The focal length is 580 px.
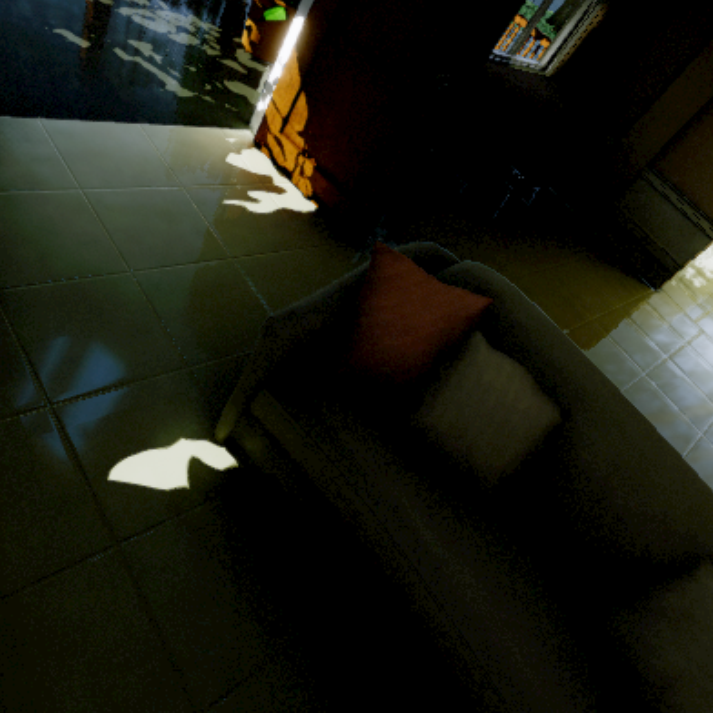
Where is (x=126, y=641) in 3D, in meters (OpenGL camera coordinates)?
(-0.61, -0.74, -1.57)

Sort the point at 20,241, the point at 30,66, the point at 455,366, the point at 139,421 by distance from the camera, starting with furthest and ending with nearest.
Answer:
the point at 30,66 > the point at 20,241 > the point at 139,421 > the point at 455,366

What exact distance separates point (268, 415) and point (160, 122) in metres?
2.15

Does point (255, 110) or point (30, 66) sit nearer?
point (30, 66)

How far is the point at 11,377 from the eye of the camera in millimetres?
1840

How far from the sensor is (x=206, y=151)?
10.2ft

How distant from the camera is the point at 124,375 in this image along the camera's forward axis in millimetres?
2042

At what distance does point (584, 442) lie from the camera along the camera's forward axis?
176 cm

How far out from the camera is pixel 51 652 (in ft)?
4.85

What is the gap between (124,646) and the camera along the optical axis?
1562 millimetres

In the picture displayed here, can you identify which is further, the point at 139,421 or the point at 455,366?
the point at 139,421

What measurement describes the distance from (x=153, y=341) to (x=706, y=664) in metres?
1.96

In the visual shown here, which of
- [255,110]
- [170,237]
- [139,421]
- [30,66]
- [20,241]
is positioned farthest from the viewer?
[255,110]

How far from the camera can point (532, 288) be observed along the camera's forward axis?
3992mm

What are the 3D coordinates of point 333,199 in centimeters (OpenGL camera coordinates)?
(-14, 90, -323)

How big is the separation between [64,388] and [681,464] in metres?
1.92

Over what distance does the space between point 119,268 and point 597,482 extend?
191cm

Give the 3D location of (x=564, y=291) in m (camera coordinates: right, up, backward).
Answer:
(1.50, 0.48, -4.21)

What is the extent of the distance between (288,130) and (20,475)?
234cm

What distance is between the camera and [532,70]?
468cm

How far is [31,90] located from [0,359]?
163 cm

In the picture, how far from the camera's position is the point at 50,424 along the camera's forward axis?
181cm

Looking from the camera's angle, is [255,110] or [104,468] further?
[255,110]
